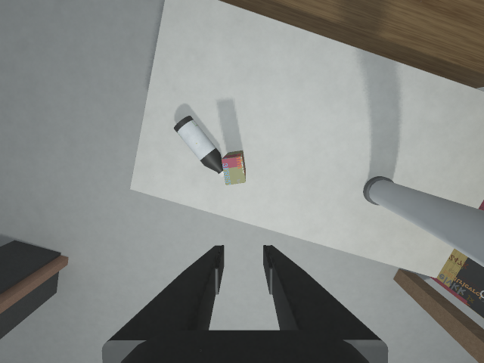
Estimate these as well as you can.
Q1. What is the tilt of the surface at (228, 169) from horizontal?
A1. Approx. 0 deg.

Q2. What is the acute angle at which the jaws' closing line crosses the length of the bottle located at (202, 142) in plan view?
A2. Approx. 52 deg.

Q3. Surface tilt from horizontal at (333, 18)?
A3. Approx. 90 deg.

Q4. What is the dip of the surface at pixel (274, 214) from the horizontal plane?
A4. Approx. 0 deg.

